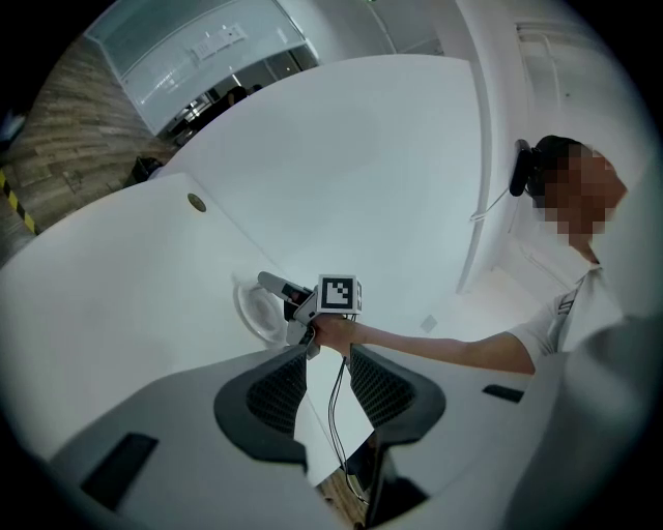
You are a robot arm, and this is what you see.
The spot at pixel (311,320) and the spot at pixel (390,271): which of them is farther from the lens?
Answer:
spot at pixel (390,271)
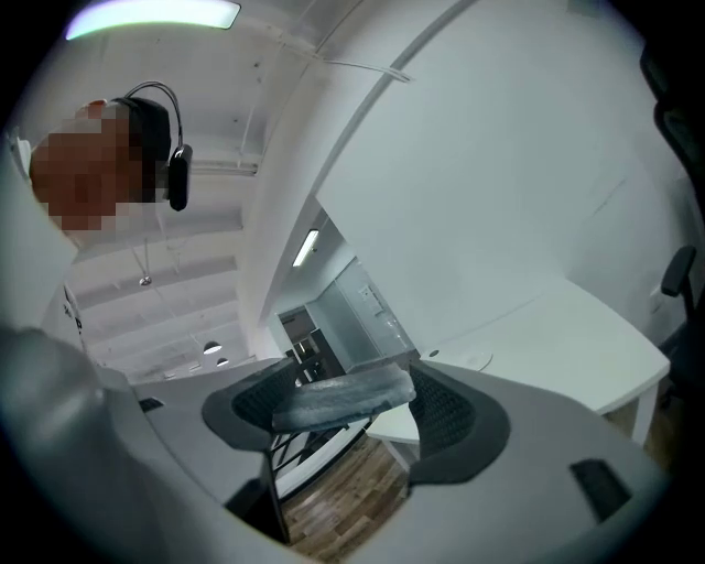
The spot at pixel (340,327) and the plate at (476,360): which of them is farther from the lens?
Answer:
spot at pixel (340,327)
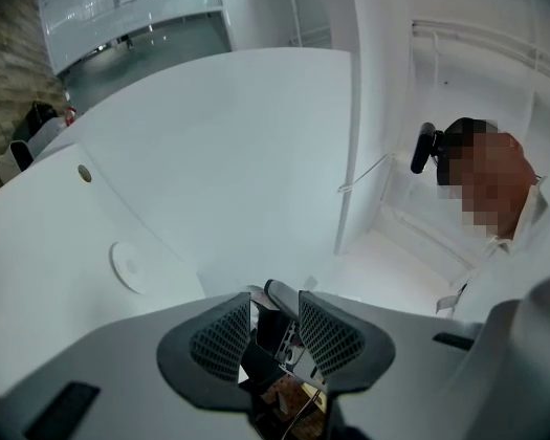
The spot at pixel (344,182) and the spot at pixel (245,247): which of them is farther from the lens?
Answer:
spot at pixel (344,182)
